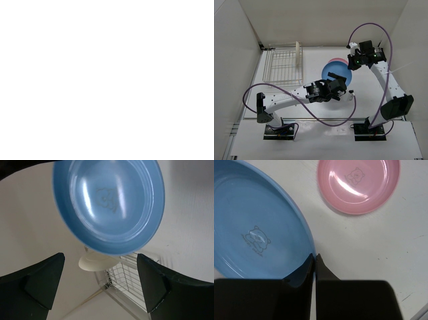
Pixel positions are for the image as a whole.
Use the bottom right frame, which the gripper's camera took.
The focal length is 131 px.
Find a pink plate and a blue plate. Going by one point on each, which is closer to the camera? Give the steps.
Pink plate: pixel (358, 185), depth: about 34.3 cm
Blue plate: pixel (257, 226), depth: about 17.6 cm
Depths: 17.6 < 34.3
Closer: blue plate
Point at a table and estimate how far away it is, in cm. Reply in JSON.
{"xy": [374, 246], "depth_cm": 36.5}
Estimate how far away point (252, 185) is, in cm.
14.9
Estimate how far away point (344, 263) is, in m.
0.381
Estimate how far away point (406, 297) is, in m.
0.378
